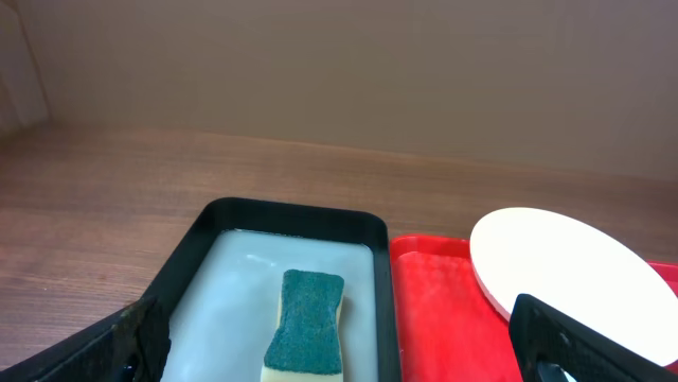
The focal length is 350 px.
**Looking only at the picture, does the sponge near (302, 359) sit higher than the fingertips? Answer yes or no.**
No.

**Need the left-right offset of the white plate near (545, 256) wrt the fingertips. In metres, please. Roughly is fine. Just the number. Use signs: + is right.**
0.23

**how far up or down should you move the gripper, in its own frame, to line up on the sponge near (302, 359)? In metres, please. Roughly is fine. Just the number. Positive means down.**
0.13

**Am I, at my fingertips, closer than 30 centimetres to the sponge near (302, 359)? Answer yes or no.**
Yes.

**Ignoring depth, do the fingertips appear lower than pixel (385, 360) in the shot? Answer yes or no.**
No.

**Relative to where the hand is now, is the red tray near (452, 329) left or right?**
right

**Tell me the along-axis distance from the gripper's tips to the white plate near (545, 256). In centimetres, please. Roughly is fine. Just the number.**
24

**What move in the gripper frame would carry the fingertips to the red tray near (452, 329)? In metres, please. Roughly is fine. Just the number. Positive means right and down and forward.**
(0.10, 0.17, 0.15)

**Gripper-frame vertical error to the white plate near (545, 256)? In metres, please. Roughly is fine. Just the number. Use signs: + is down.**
0.16

